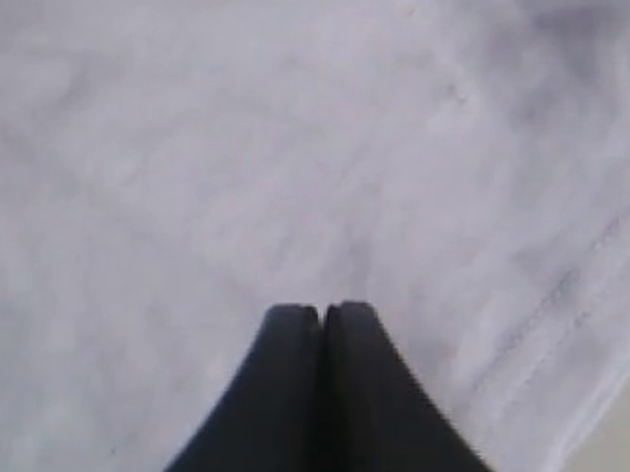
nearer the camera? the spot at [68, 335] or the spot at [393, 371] the spot at [393, 371]
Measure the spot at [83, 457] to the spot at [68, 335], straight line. 2.4cm
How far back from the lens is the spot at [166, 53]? 17.0cm
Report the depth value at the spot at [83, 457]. 18.3cm
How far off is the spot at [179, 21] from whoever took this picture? 16.9cm
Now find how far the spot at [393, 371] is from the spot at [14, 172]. 10.1cm
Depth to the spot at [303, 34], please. 17.6cm
